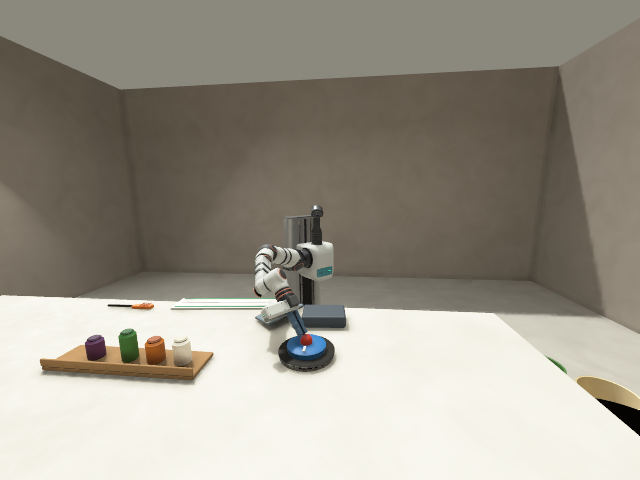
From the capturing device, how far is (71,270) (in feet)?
11.439

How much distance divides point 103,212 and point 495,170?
18.401 ft

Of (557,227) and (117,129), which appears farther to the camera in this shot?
(117,129)

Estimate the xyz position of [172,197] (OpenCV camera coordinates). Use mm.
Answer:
(-2381, -686, 4412)

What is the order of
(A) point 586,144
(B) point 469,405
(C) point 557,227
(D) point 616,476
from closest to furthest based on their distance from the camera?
(D) point 616,476
(B) point 469,405
(A) point 586,144
(C) point 557,227

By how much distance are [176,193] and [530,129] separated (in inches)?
206.98

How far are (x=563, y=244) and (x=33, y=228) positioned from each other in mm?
6288

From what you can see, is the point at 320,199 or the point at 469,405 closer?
the point at 469,405

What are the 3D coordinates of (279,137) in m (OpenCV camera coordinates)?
(-0.603, -1.527, 4.070)

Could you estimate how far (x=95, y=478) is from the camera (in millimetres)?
528

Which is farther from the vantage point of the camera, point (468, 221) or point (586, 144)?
point (468, 221)

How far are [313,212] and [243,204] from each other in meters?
3.102

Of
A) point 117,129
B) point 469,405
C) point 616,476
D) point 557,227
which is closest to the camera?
point 616,476

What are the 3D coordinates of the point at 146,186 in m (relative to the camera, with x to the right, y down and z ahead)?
(-2.811, -0.867, 4.427)

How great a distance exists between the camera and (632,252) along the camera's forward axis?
8.529ft

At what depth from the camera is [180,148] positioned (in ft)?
13.972

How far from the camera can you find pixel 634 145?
2591mm

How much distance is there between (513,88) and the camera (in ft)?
11.936

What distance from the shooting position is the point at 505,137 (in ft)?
12.301

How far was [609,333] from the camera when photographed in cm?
254.7

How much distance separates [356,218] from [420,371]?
3411 mm

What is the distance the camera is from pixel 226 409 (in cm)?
69.3

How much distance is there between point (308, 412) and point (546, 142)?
4.673 metres
